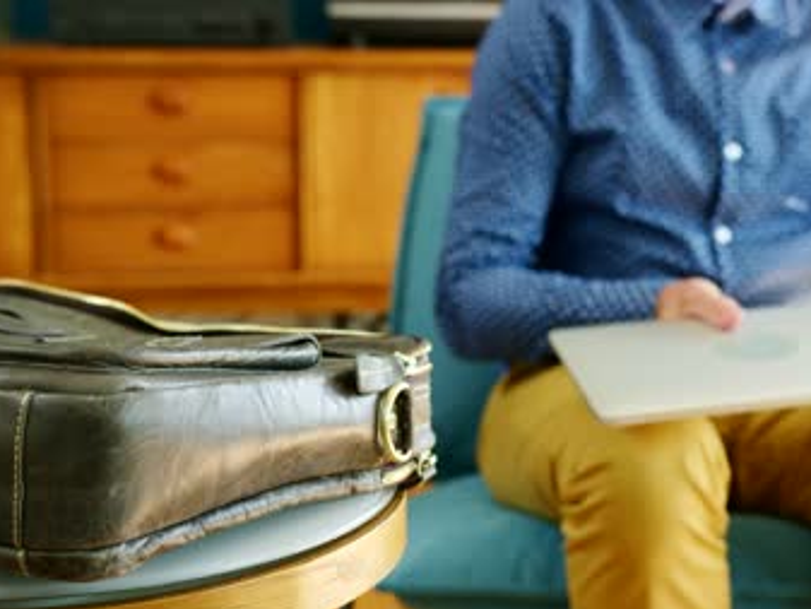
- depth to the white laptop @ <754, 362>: 1.9m
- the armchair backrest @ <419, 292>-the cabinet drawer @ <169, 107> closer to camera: the armchair backrest
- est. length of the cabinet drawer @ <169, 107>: 0.4m
